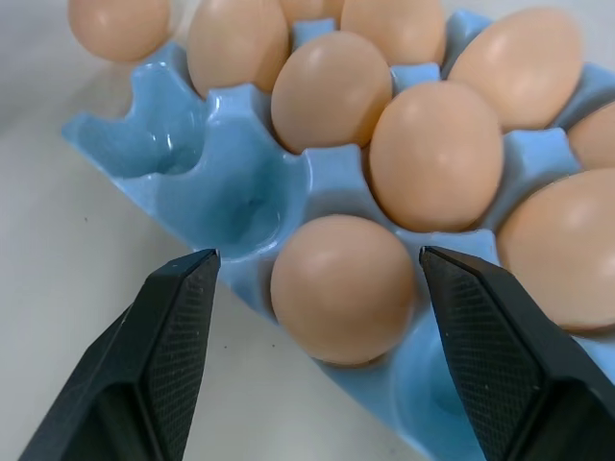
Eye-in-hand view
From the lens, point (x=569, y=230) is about 9.7 cm away.
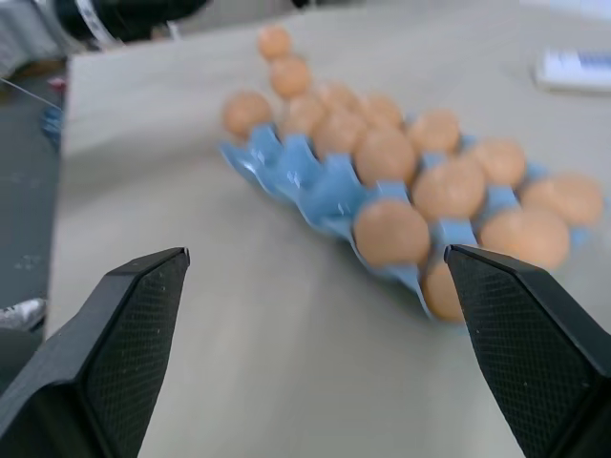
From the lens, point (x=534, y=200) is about 22.2 cm away.
